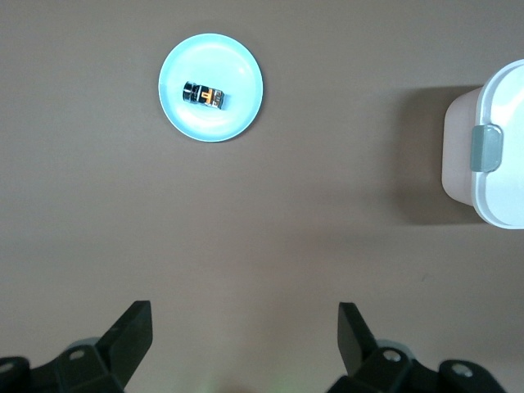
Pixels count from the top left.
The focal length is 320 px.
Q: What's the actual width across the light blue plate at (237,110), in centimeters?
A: 18.7 cm
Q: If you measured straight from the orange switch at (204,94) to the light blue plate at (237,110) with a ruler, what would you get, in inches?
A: 2.6 in
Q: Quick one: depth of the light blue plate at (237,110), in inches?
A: 22.8 in
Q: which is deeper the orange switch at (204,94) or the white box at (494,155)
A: the orange switch
